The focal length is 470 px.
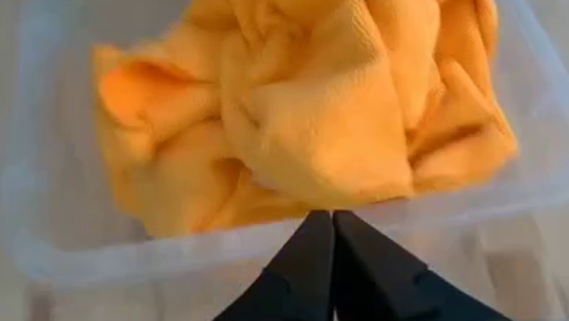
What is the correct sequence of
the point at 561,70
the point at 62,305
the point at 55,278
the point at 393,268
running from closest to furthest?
the point at 393,268, the point at 55,278, the point at 561,70, the point at 62,305

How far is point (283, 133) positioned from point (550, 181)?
117 millimetres

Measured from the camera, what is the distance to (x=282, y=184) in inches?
8.14

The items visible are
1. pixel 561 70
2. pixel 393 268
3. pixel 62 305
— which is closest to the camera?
pixel 393 268

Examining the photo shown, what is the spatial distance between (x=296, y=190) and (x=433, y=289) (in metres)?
0.138

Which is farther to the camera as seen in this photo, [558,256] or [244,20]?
[558,256]

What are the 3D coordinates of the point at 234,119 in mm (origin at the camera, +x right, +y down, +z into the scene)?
(-22, -19, 214)

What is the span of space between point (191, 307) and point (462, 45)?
0.231 meters

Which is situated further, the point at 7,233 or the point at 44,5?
the point at 44,5

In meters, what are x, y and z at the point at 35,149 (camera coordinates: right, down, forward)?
(-0.109, -0.005, 0.205)

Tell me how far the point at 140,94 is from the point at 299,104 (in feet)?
0.269

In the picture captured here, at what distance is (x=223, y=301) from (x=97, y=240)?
0.324 feet

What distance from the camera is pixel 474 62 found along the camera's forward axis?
227mm

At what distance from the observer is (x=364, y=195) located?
19.3 cm

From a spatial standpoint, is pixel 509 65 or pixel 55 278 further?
pixel 509 65

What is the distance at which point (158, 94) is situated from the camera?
0.232m

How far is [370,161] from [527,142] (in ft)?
0.275

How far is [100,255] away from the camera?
179 millimetres

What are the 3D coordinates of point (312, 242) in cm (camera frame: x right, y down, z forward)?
(0.5, 1.5, 8.7)

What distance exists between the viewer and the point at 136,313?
31.2cm

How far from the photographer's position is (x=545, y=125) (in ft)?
0.707

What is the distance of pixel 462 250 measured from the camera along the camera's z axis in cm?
33.1

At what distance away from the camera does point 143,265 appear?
0.180 meters
